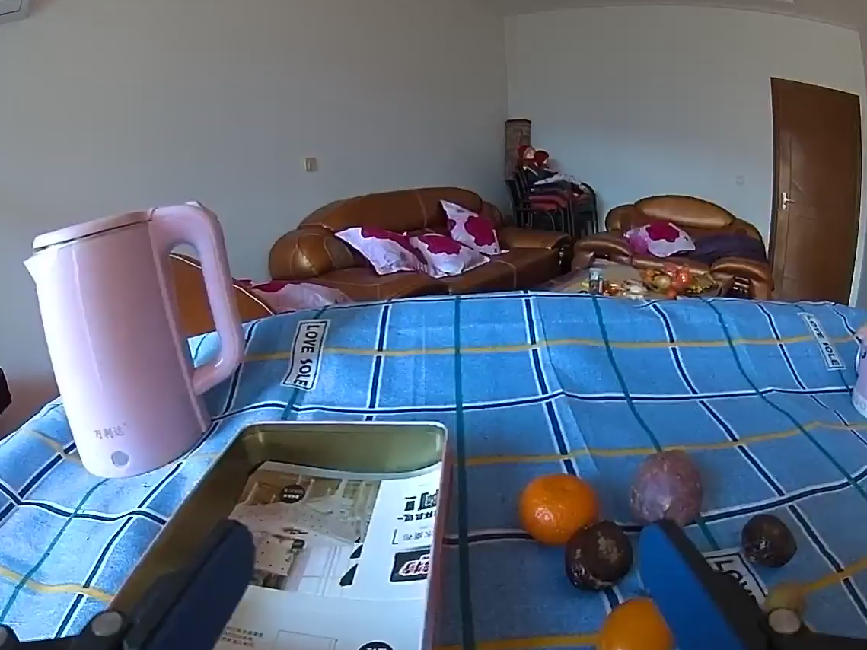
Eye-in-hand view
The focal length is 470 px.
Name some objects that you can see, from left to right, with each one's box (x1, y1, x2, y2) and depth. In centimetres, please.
- pink electric kettle: [25, 203, 244, 476], 31.9 cm
- brown leather sofa: [169, 253, 274, 336], 109.9 cm
- pink floral pillow: [237, 280, 352, 314], 145.3 cm
- brown leather sofa: [269, 187, 572, 301], 234.6 cm
- pink floral pillow: [336, 227, 426, 275], 231.5 cm
- pink floral pillow: [410, 232, 489, 278], 257.9 cm
- pink floral pillow: [441, 200, 504, 255], 308.6 cm
- orange fruit: [518, 473, 599, 546], 24.9 cm
- dark brown round fruit: [565, 521, 633, 591], 22.1 cm
- brown leather sofa: [573, 195, 774, 299], 322.5 cm
- pink floral pillow: [625, 221, 696, 258], 307.6 cm
- dark brown round fruit: [630, 450, 703, 526], 23.9 cm
- dark brown round fruit: [741, 514, 797, 568], 21.1 cm

